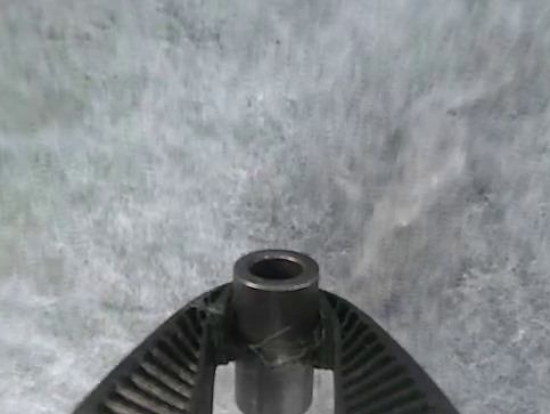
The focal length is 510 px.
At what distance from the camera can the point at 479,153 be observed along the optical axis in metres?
0.13

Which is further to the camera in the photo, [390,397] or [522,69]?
[522,69]

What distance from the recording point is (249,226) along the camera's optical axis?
0.446 feet

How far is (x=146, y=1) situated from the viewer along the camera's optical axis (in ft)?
0.43

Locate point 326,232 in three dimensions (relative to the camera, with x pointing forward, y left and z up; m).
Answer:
(0.135, -0.014, -0.007)

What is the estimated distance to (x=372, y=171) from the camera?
13.2 centimetres

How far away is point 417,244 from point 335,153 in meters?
0.03

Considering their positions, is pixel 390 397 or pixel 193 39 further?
pixel 193 39

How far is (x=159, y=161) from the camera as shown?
0.14 m

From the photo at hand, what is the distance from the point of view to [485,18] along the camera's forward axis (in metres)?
0.13

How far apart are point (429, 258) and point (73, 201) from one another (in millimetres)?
95

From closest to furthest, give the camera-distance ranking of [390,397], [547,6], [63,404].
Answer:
1. [390,397]
2. [547,6]
3. [63,404]

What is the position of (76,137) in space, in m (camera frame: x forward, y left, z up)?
(0.136, 0.050, 0.018)

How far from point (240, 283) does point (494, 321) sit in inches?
2.86

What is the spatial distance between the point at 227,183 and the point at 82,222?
0.04m

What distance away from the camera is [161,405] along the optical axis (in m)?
0.09

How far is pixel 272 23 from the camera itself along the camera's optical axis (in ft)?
0.43
